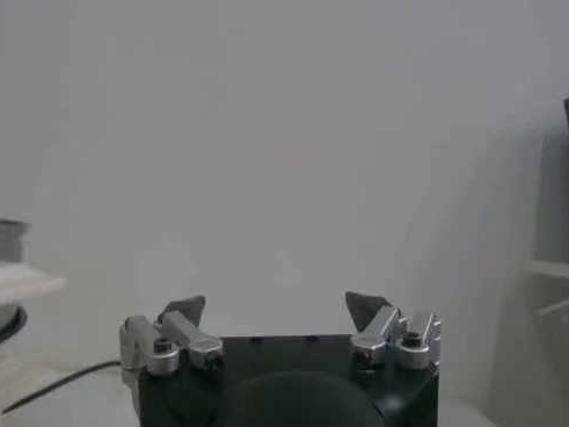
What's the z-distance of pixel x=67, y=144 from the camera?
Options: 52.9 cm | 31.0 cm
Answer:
52.9 cm
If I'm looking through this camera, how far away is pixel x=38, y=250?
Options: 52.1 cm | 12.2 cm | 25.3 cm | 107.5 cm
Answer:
52.1 cm
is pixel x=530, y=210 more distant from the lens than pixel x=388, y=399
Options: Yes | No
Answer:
Yes
